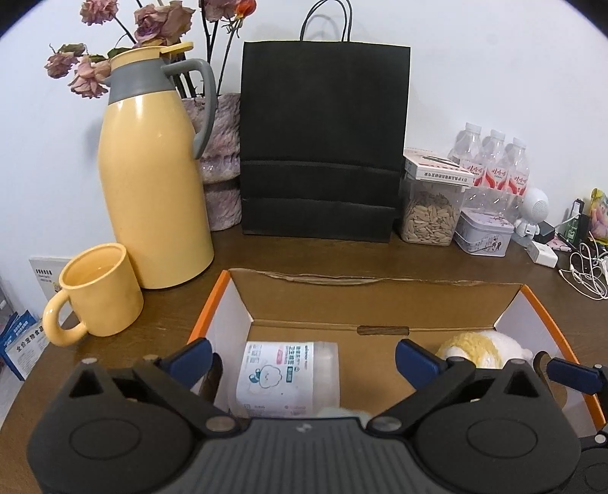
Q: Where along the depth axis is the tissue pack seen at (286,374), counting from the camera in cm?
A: 19.7 cm
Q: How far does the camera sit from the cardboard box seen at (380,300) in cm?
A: 27.1 cm
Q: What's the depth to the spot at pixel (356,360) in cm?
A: 26.1 cm
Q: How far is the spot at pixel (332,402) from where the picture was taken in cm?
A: 17.8 cm
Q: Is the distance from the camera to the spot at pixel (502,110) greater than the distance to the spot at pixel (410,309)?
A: Yes
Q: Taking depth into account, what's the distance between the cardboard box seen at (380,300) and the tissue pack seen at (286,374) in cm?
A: 12.4 cm
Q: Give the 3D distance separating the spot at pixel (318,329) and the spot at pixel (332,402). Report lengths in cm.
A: 11.8 cm
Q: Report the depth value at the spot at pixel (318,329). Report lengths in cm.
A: 29.2 cm
